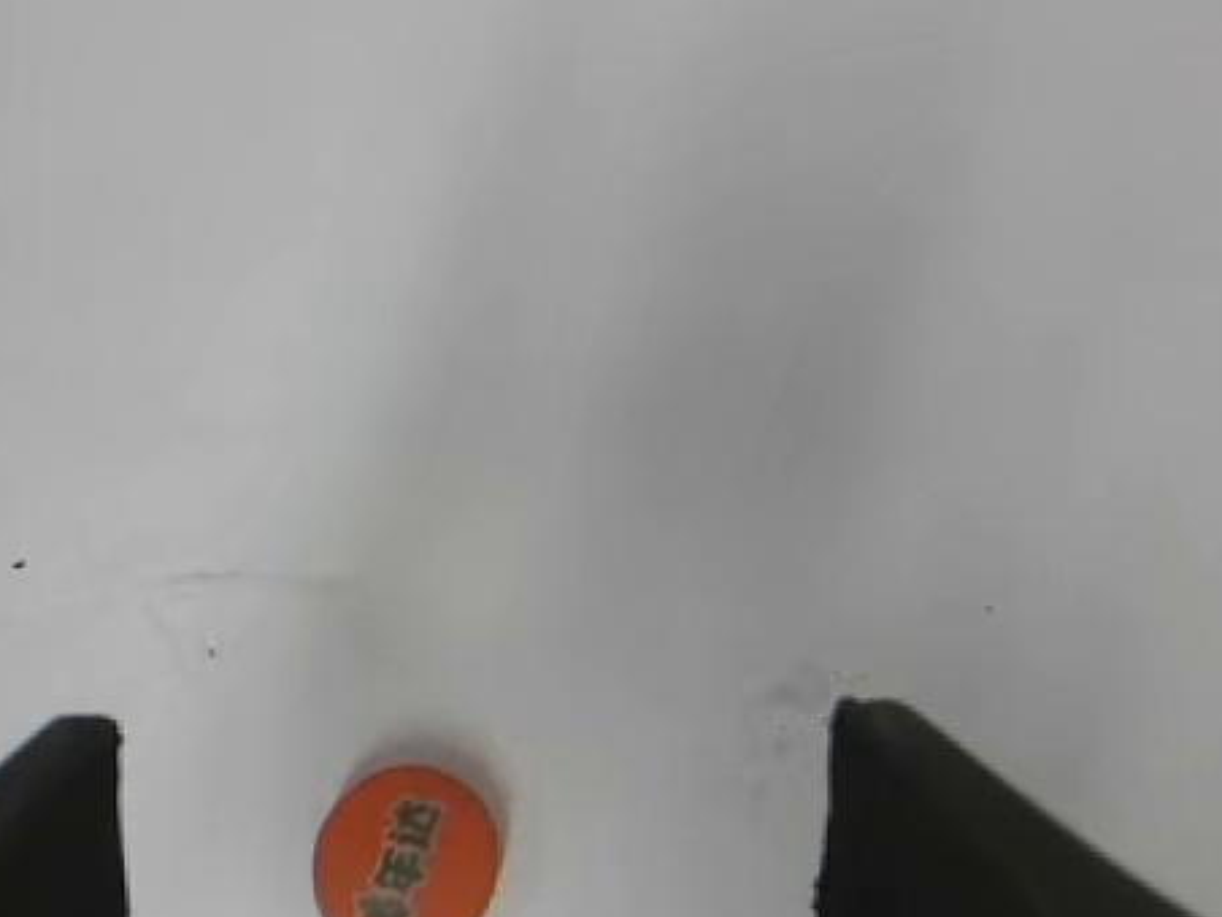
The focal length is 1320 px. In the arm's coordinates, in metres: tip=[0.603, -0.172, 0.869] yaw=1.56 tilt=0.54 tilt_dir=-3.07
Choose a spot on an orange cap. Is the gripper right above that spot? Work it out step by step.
Orange cap: at (409, 848)
Going straight down, the gripper lands at: (496, 753)
Offset right in the picture ≈ -0.013 m
Offset up in the picture ≈ -0.013 m
Picture right, in the arm's axes = (cos(yaw), sin(yaw)) = (cos(1.56), sin(1.56)) = (0.011, 1.000)
Picture up, in the arm's axes = (-sin(yaw), cos(yaw)) = (-1.000, 0.011)
Move = offset right × picture right + offset up × picture up = -0.013 × (0.011, 1.000) + (-0.013) × (-1.000, 0.011) = (0.013, -0.013) m
Goal = tip + move = (0.603, -0.172) + (0.013, -0.013) = (0.616, -0.185) m
Length of the move = √(0.013² + (-0.013)²) = 0.018 m
Lined up (within 0.02 m)? 0.018 < 0.02, so yes
